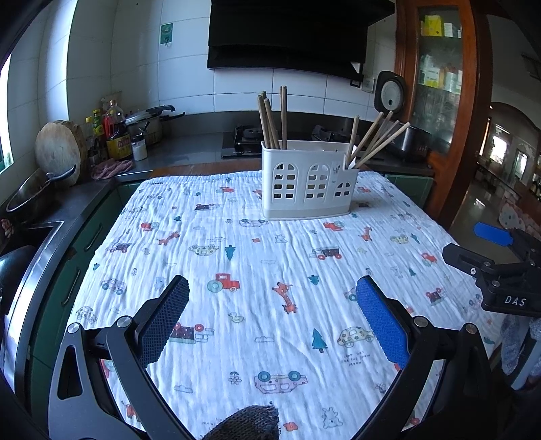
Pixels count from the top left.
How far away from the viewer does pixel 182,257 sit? Approximately 12.4 in.
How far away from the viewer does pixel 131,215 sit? Approximately 15.9 in.
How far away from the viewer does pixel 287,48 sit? Approximately 33.3 in.
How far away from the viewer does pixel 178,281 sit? Approximately 3.8 in.
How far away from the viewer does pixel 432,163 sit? Approximately 36.2 in.
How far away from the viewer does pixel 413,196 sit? Approximately 36.6 in.
